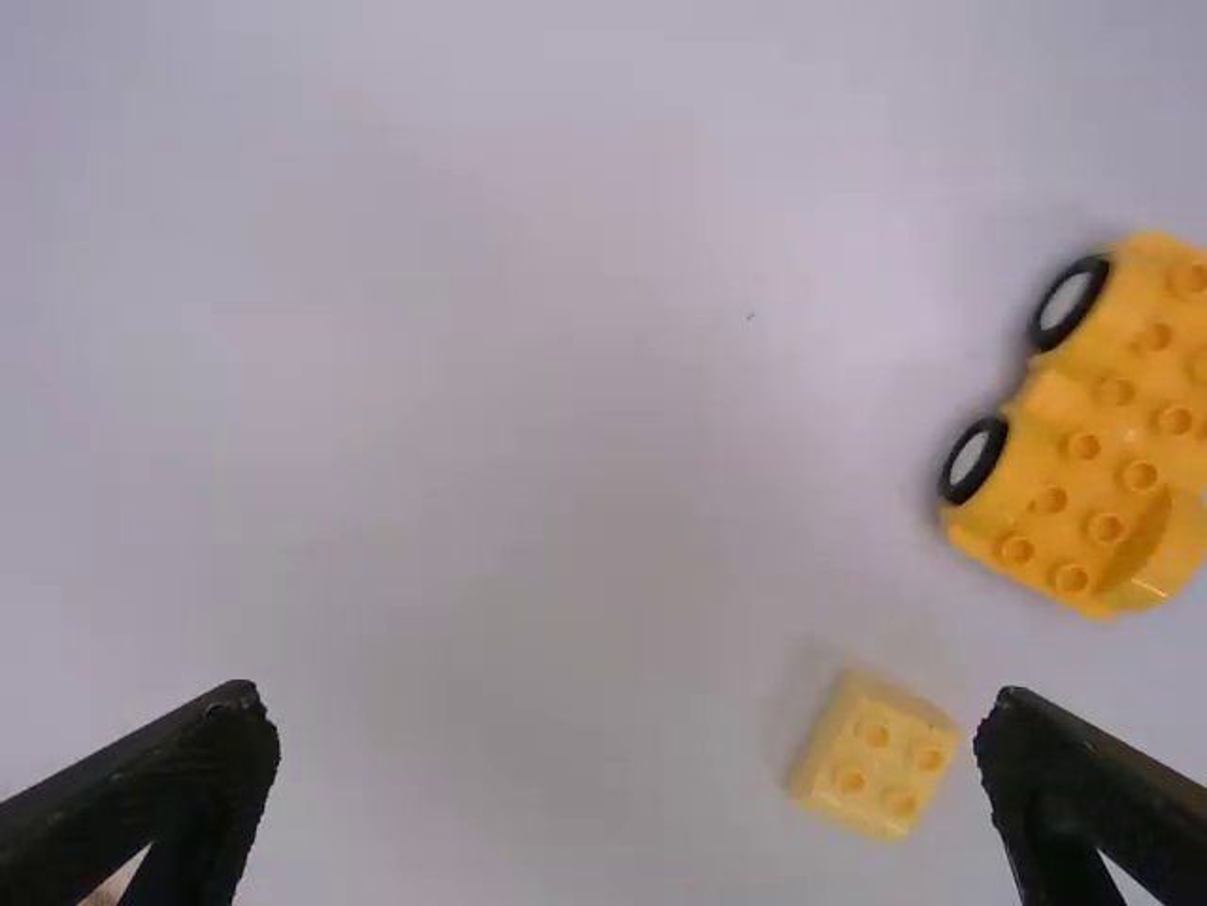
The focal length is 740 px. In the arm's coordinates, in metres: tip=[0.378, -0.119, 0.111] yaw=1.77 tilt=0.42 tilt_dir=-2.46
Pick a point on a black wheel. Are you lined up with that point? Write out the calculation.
Black wheel: pixel (974, 453)
Spot straight below the gripper: (713, 530)
Error right in the image ≈ 0.076 m
Error up in the image ≈ 0.026 m
Image right, in the arm's axes = (cos(yaw), sin(yaw)) = (cos(1.77), sin(1.77)) = (-0.198, 0.980)
Image up, in the arm's axes = (-sin(yaw), cos(yaw)) = (-0.980, -0.198)
Move = error right × image right + error up × image up = 0.076 × (-0.198, 0.980) + 0.026 × (-0.980, -0.198) = (-0.041, 0.069) m
Target = tip + move = (0.378, -0.119) + (-0.041, 0.069) = (0.337, -0.050) m
Distance to move = √((-0.041)² + 0.069²) = 0.080 m
Lined up (within 0.02 m)? 0.080 ≥ 0.02, so no
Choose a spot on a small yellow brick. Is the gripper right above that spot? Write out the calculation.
Small yellow brick: pixel (881, 746)
Spot straight below the gripper: (713, 530)
Error right in the image ≈ 0.050 m
Error up in the image ≈ -0.059 m
Image right, in the arm's axes = (cos(yaw), sin(yaw)) = (cos(1.77), sin(1.77)) = (-0.198, 0.980)
Image up, in the arm's axes = (-sin(yaw), cos(yaw)) = (-0.980, -0.198)
Move = error right × image right + error up × image up = 0.050 × (-0.198, 0.980) + (-0.059) × (-0.980, -0.198) = (0.048, 0.061) m
Target = tip + move = (0.378, -0.119) + (0.048, 0.061) = (0.426, -0.058) m
Distance to move = √(0.048² + 0.061²) = 0.078 m
Lined up (within 0.02 m)? 0.078 ≥ 0.02, so no
